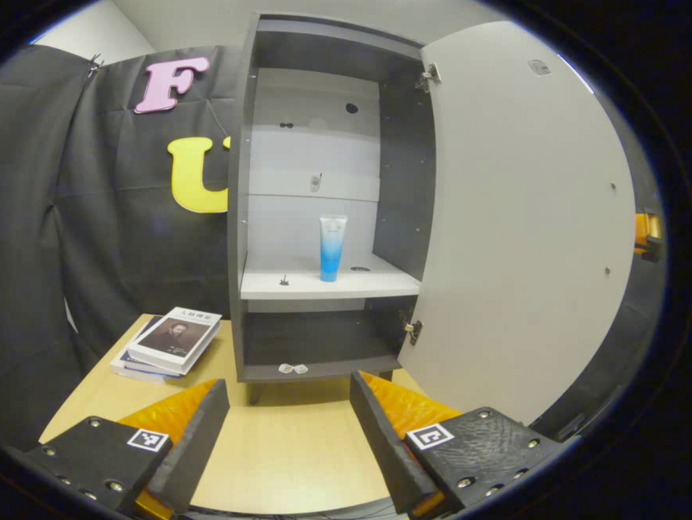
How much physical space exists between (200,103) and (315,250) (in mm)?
842

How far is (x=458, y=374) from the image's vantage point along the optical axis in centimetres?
38.4

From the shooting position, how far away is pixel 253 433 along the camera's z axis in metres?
0.419

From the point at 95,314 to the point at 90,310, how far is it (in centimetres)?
3.7

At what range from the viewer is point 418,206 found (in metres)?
0.551

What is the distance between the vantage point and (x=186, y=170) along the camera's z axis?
0.761 metres

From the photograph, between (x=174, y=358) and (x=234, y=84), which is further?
(x=234, y=84)

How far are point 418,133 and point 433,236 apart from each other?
10.71 inches

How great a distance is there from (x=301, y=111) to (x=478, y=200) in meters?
0.553

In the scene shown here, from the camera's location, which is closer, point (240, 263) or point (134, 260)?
point (240, 263)

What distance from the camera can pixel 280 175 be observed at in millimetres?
636

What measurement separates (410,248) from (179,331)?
26.98 inches

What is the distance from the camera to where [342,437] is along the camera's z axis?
0.455m

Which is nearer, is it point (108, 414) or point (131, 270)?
point (108, 414)

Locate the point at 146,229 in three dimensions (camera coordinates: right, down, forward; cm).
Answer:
(-76.0, -14.0, 74.6)

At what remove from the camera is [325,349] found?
0.603 metres

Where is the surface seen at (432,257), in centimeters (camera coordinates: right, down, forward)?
(17.8, -0.6, 49.1)

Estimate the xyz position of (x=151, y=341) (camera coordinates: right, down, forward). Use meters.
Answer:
(-0.517, 0.262, 0.505)

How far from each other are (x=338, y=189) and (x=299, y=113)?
11.13 inches

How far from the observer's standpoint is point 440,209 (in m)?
0.464

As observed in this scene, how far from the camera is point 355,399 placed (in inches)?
5.44
